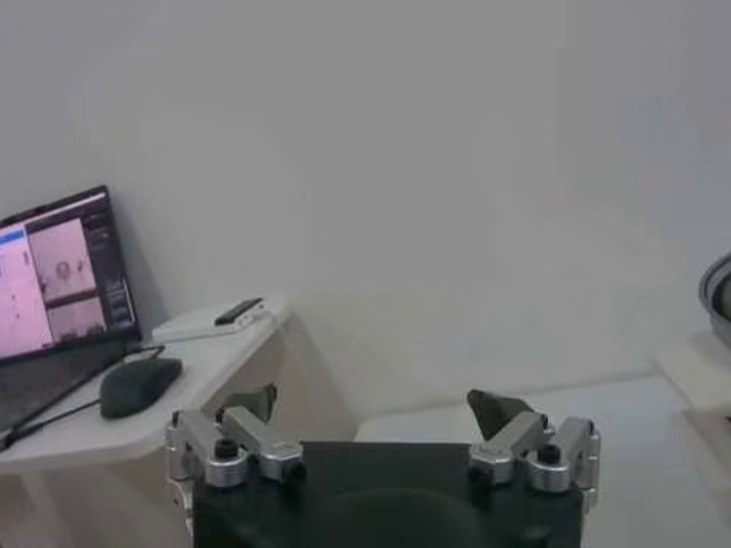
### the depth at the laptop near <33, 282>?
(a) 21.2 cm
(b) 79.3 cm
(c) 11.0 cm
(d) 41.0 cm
b

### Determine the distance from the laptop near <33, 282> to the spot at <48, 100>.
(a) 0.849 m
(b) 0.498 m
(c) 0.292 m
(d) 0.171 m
c

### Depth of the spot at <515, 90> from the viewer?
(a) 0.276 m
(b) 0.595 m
b

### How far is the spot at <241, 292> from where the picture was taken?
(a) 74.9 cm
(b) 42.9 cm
a

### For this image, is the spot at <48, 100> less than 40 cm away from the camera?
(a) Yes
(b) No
b

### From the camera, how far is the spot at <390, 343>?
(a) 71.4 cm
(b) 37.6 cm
a

